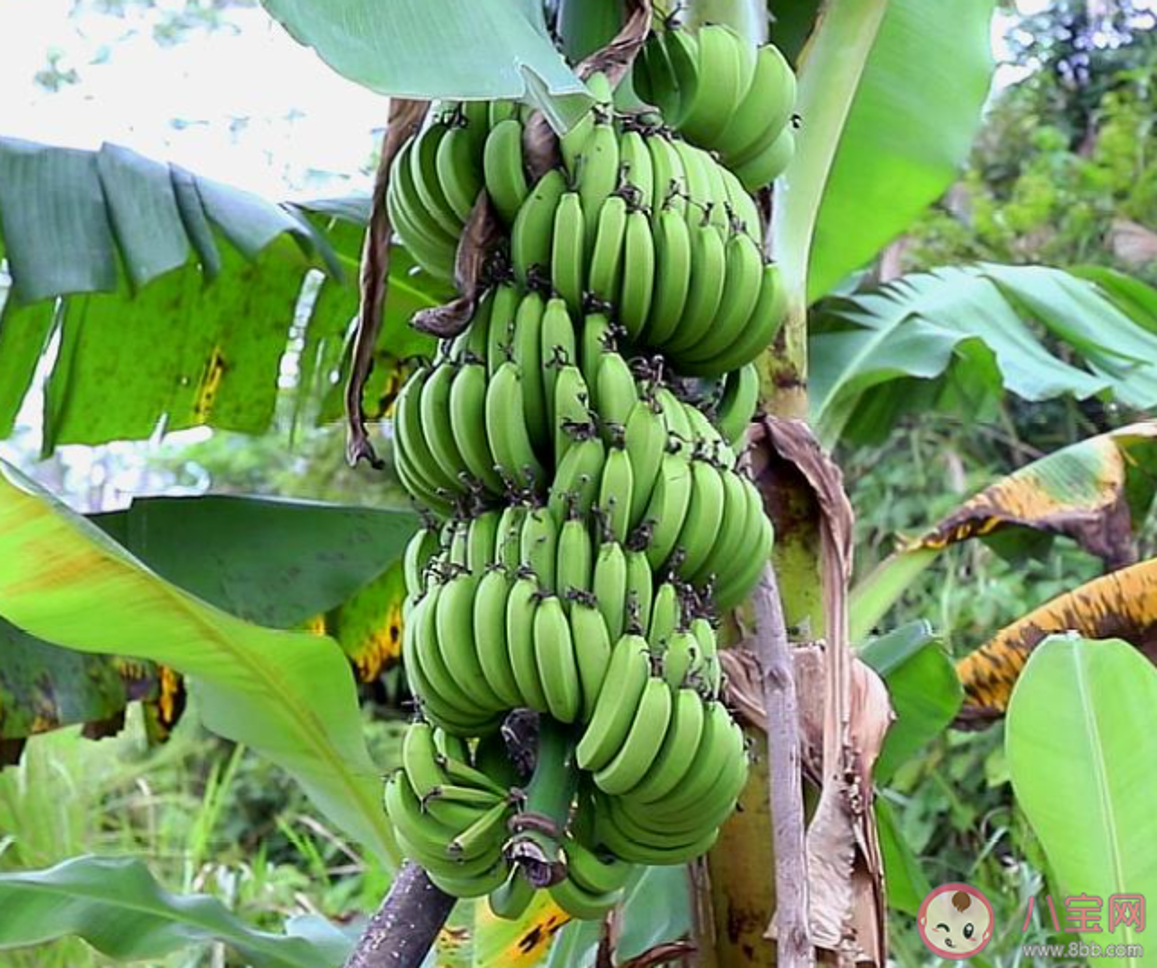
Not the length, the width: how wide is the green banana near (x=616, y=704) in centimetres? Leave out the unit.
4
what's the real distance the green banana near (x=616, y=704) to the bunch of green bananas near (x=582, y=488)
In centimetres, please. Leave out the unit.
23
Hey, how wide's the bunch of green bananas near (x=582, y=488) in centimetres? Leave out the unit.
39
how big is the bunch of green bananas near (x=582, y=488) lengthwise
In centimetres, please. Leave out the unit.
93
